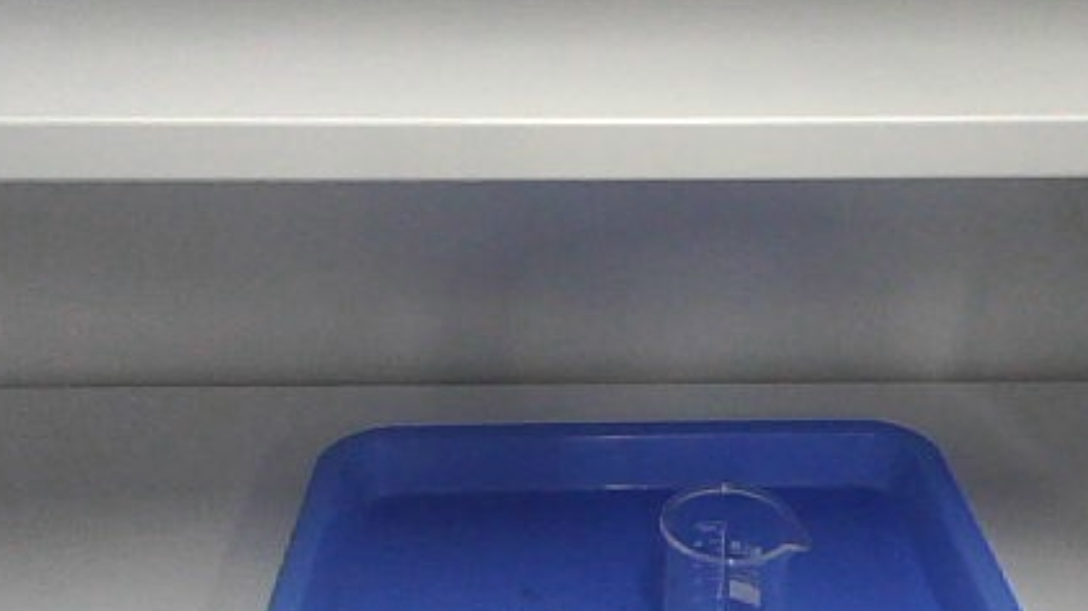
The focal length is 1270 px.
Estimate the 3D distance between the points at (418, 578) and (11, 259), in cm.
35.9
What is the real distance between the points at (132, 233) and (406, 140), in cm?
46.5
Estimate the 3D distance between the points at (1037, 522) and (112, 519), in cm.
49.5
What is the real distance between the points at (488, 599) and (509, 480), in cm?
9.5
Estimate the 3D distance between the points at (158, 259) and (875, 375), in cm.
45.5
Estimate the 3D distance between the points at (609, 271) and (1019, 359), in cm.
27.1
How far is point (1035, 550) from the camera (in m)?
0.66
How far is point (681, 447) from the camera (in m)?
0.69
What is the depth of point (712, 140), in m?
0.38
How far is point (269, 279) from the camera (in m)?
0.78
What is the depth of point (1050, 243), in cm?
78.9
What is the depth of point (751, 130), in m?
0.38
